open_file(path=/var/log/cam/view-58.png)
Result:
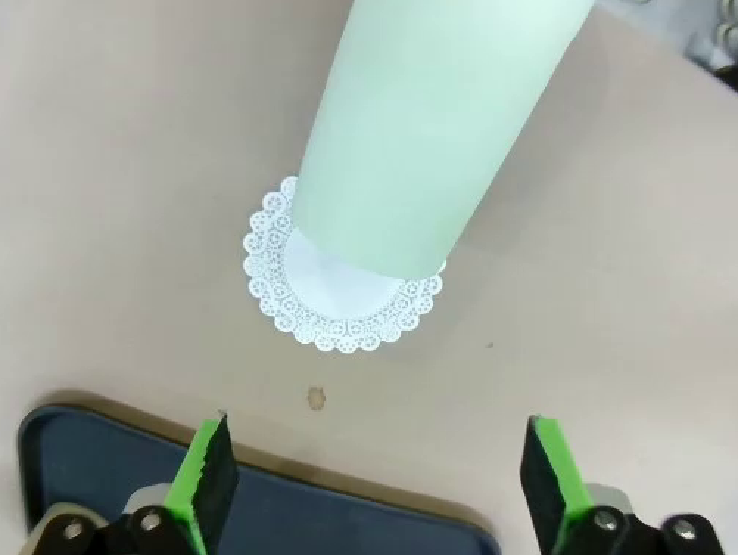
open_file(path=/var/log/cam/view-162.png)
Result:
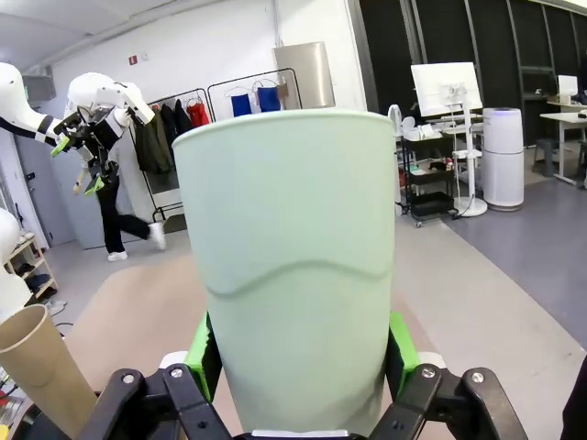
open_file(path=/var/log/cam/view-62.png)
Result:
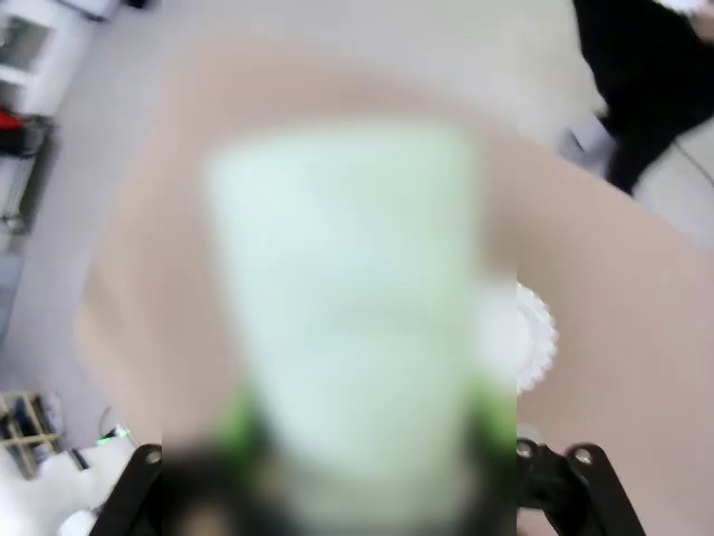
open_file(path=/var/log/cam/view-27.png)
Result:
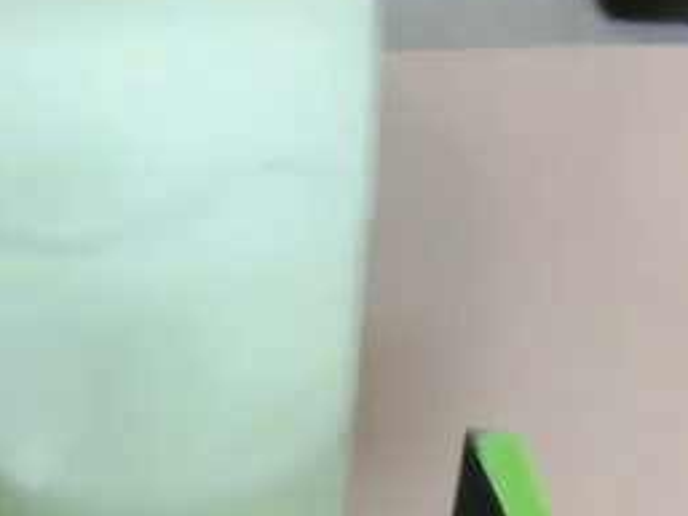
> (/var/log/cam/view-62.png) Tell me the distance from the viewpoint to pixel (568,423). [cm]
27.9 cm
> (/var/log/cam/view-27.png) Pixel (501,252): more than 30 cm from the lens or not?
Nope
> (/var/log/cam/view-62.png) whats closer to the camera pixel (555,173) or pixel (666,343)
Pixel (666,343)
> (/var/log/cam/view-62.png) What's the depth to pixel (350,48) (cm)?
149.9 cm
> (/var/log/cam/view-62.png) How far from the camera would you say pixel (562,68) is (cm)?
108.0 cm
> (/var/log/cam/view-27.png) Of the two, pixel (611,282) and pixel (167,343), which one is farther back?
Pixel (611,282)
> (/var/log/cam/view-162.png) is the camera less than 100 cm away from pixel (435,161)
Nope
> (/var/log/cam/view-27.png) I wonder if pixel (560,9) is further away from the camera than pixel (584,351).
Yep
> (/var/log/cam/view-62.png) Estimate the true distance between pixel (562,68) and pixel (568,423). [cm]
126.3 cm
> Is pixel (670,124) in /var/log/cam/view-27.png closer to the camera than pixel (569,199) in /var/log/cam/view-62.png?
Yep
